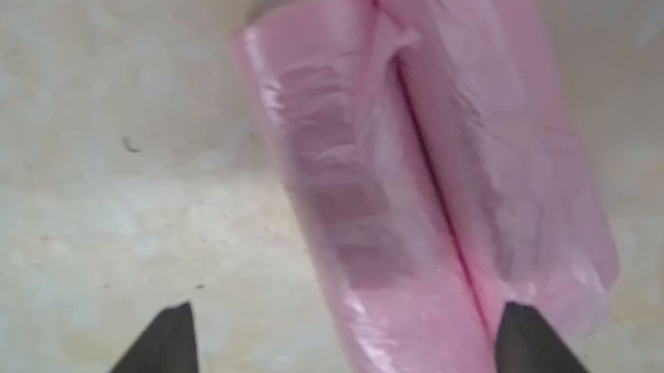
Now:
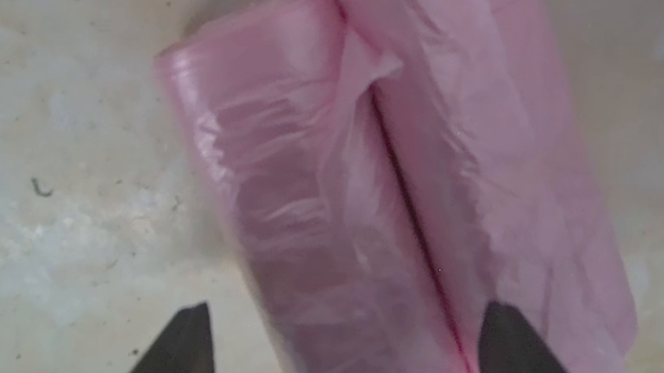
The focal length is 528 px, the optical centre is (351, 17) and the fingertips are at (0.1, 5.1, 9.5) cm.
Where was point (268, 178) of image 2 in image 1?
[316, 127]
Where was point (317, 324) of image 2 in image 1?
[352, 245]
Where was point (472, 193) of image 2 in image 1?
[476, 141]
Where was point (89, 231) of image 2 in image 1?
[167, 182]
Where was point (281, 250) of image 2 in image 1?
[325, 185]
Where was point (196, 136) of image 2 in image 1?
[261, 92]
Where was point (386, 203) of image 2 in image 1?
[407, 149]
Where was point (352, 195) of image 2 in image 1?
[382, 143]
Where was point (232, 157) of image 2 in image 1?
[289, 109]
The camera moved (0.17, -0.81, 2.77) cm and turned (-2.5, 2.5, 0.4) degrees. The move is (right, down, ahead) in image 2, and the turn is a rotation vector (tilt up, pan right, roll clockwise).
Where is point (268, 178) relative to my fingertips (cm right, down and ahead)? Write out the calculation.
Match in image 1: (316, 127)
Lens distortion: small
Without the rotation = (316, 127) rotated by (2.5, -2.5, -0.4) degrees = (294, 104)
Shift in y = 104 − 178 = -74 px
Pixels from centre = 104 − 17 = 87 px
Depth = (focal length × move down − pixels from centre × move ahead) ÷ shift = (528 × (-0.81) − 87 × 2.77) ÷ (-74) = (-427.68 − 240.99) ÷ (-74) = -668.67 ÷ (-74) = 9.0 cm
Right of the camera ≈ -1.4 cm
Down from the camera ≈ 2.6 cm
Offset = (right, down, depth) − fingertips = (-1.4, 2.6, 9.0) − (0.1, 5.1, 9.5) = (-1.5, -2.5, -0.5) cm
If I closed now, would that point be between the fingertips? no
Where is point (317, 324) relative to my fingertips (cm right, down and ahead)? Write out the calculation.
Match in image 1: (352, 245)
Lens distortion: small
Without the rotation = (352, 245) rotated by (2.5, -2.5, -0.4) degrees = (331, 218)
Shift in y = 218 − 324 = -106 px
Pixels from centre = 218 − 17 = 201 px
Depth = (focal length × move down − pixels from centre × move ahead) ÷ shift = (528 × (-0.81) − 201 × 2.77) ÷ (-106) = (-427.68 − 556.77) ÷ (-106) = -984.45 ÷ (-106) = 9.3 cm
Right of the camera ≈ -0.6 cm
Down from the camera ≈ 5.0 cm
Offset = (right, down, depth) − fingertips = (-0.6, 5.0, 9.3) − (0.1, 5.1, 9.5) = (-0.7, -0.1, -0.2) cm
If I closed now, would that point be between the fingertips? yes
